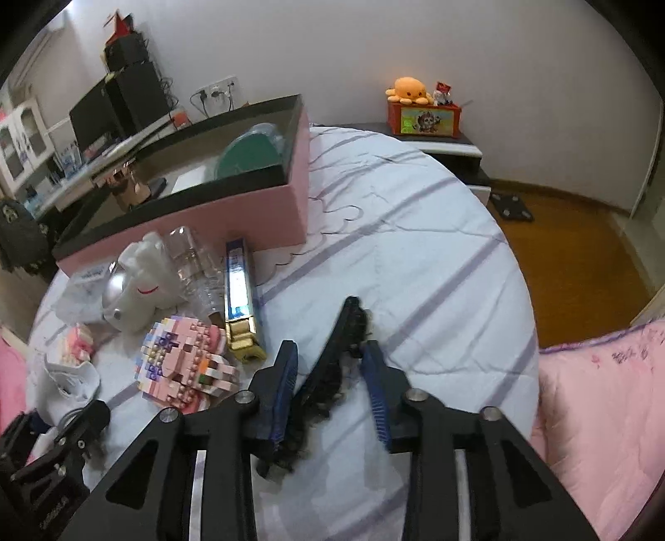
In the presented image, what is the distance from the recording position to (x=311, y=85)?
3.259ft

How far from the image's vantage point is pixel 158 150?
29.7 centimetres

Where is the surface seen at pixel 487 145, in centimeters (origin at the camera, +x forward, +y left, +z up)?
(113.2, -94.2, 82.4)

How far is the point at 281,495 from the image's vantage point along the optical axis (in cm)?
8.1

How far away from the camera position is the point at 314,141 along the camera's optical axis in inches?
11.08

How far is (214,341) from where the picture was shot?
0.115 m

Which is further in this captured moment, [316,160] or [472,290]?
[316,160]

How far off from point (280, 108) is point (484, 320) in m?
0.337

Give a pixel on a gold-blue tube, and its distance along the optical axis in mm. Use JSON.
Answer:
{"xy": [239, 291], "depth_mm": 132}

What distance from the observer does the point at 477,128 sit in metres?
1.064

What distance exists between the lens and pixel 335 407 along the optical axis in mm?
105

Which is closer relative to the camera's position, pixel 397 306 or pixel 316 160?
pixel 397 306

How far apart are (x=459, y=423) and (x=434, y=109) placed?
48.16 inches

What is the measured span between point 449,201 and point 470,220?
0.026 metres

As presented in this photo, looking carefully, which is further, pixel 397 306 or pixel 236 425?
pixel 397 306

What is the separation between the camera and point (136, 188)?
222mm

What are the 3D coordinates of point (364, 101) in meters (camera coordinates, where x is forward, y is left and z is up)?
(1.051, -0.188, 0.934)

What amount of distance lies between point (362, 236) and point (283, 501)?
15.7cm
